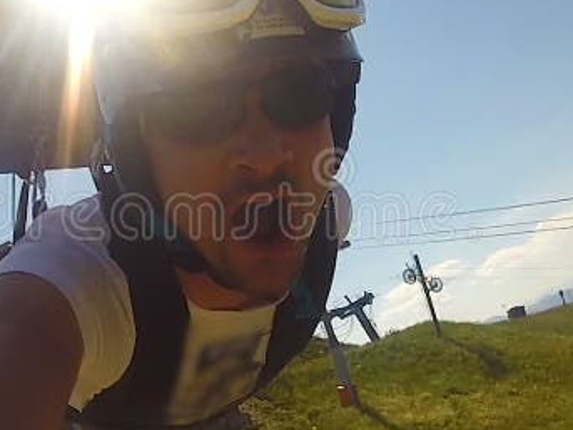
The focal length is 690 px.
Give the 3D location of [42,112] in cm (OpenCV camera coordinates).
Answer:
(-202, -85, 550)

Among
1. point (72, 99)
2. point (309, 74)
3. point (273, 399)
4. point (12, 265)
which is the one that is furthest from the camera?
point (273, 399)

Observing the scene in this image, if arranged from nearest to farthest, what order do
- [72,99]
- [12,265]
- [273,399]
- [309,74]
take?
[12,265], [309,74], [72,99], [273,399]

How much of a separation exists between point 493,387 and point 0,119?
933 inches

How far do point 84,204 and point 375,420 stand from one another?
20.4 m

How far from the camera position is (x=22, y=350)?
1.46m

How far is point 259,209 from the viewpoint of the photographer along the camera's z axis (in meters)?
2.02

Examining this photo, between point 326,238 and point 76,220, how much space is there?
3.89 ft

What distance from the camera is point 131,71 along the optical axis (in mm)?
2121

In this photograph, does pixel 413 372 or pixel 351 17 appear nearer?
pixel 351 17

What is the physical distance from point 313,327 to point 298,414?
847 inches

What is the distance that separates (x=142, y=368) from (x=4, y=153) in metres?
4.15

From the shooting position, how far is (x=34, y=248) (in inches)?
75.0

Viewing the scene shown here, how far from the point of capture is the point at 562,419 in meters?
20.4

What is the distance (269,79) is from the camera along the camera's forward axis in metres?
2.07

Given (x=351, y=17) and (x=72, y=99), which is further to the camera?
(x=72, y=99)

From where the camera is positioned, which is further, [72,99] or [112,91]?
[72,99]

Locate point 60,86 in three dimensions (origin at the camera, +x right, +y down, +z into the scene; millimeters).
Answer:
(-1648, -940, 4847)

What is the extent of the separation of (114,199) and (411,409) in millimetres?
22881

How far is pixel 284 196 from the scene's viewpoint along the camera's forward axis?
2.05 metres

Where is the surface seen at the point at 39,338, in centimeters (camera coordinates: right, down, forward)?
(-57, 28, 155)

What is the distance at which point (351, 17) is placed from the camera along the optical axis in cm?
245

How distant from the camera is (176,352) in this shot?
2.42 m
